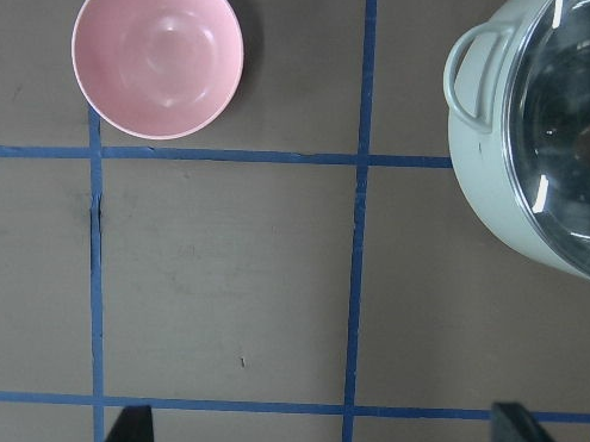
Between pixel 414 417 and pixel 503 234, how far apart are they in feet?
0.662

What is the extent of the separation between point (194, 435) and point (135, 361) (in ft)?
0.303

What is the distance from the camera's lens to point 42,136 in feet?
1.596

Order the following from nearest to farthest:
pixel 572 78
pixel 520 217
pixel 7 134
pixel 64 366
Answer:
pixel 520 217 < pixel 572 78 < pixel 7 134 < pixel 64 366

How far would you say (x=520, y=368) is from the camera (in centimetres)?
52.2

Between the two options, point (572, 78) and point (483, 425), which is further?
point (483, 425)

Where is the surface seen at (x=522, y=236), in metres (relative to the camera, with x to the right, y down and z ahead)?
(0.164, 0.011, 0.404)

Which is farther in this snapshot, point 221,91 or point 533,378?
point 533,378

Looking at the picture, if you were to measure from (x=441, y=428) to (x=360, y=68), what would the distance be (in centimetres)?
34.4

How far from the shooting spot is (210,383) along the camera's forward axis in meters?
0.522

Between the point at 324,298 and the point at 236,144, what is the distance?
162 millimetres

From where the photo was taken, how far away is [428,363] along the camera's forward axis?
0.521 meters

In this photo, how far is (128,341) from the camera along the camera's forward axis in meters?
0.516

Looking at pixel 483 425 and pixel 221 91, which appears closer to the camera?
pixel 221 91

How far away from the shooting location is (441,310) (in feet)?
1.686

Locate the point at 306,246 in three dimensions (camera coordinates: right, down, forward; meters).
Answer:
(0.011, 0.023, 0.504)

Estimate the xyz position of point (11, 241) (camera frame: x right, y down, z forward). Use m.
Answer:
(-0.262, 0.019, 0.500)

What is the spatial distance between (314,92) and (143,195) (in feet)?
0.587

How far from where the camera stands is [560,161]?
45.1 cm

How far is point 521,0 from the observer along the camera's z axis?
1.302ft

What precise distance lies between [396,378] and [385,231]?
0.140 metres

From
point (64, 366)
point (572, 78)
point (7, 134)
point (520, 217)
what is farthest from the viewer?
point (64, 366)

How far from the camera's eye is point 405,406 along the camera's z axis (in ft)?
1.731
